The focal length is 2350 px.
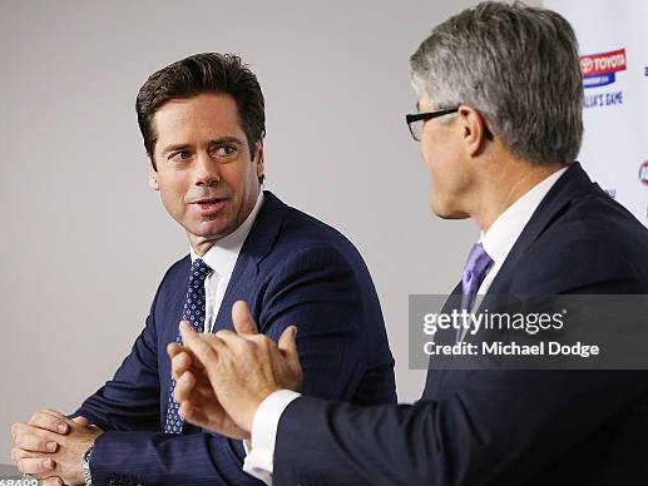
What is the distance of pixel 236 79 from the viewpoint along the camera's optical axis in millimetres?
6034

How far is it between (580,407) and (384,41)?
8.54 metres

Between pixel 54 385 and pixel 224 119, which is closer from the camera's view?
pixel 224 119

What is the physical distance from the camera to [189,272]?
608 cm

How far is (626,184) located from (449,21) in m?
4.91

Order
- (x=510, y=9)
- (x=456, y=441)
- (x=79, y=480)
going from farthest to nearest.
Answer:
(x=79, y=480), (x=510, y=9), (x=456, y=441)

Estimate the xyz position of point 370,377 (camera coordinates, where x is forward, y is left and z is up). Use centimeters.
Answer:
(564, -11, -32)

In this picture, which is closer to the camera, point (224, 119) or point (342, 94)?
point (224, 119)

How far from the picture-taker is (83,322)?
11.8m

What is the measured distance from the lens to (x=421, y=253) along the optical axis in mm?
11755

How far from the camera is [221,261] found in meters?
5.87

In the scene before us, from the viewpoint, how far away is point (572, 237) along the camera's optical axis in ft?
11.6

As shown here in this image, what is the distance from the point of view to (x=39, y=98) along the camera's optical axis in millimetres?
11870

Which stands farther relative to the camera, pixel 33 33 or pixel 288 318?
pixel 33 33

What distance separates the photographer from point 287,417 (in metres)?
3.59

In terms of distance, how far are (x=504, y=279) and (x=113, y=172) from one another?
826 centimetres

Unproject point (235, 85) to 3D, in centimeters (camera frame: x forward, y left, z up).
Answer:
(602, 23, 40)

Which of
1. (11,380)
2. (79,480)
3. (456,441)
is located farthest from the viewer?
(11,380)

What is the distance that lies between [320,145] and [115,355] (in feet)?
4.82

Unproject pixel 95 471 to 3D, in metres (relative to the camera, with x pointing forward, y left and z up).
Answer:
(5.00, 0.49, -0.49)

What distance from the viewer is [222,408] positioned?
4059 mm

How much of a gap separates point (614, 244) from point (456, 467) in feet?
1.50

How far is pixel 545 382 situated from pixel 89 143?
870 centimetres
